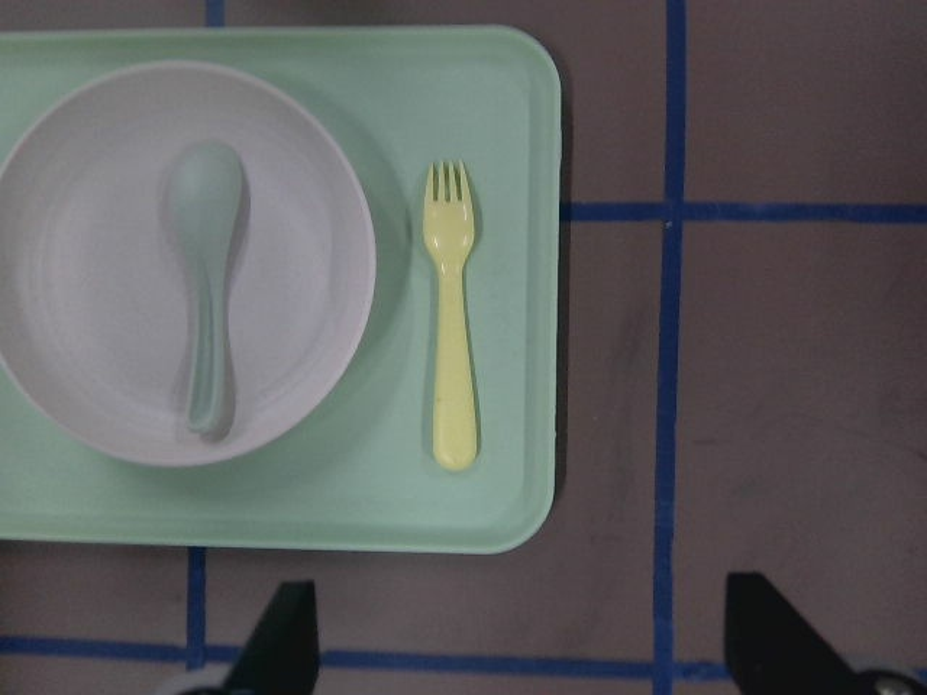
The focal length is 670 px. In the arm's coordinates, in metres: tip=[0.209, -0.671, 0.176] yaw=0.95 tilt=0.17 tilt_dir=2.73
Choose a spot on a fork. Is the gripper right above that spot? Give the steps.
Fork: pixel (449, 230)
Going straight down, the gripper lands at: (507, 486)
Offset right in the picture ≈ -0.026 m
Offset up in the picture ≈ 0.129 m
Picture right, in the arm's axes = (cos(yaw), sin(yaw)) = (cos(0.95), sin(0.95)) = (0.582, 0.813)
Picture up, in the arm's axes = (-sin(yaw), cos(yaw)) = (-0.813, 0.582)
Move = offset right × picture right + offset up × picture up = -0.026 × (0.582, 0.813) + 0.129 × (-0.813, 0.582) = (-0.120, 0.054) m
New position = tip + move = (0.209, -0.671) + (-0.120, 0.054) = (0.089, -0.617) m
Length of the move = √((-0.120)² + 0.054²) = 0.132 m
Lined up (within 0.02 m)? 0.132 ≥ 0.02, so no
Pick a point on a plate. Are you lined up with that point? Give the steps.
Plate: pixel (94, 293)
Going straight down, the gripper lands at: (507, 486)
Offset right in the picture ≈ -0.211 m
Offset up in the picture ≈ 0.104 m
Picture right, in the arm's axes = (cos(yaw), sin(yaw)) = (cos(0.95), sin(0.95)) = (0.582, 0.813)
Picture up, in the arm's axes = (-sin(yaw), cos(yaw)) = (-0.813, 0.582)
Move = offset right × picture right + offset up × picture up = -0.211 × (0.582, 0.813) + 0.104 × (-0.813, 0.582) = (-0.207, -0.111) m
New position = tip + move = (0.209, -0.671) + (-0.207, -0.111) = (0.002, -0.782) m
Length of the move = √((-0.207)² + (-0.111)²) = 0.235 m
Lined up (within 0.02 m)? 0.235 ≥ 0.02, so no
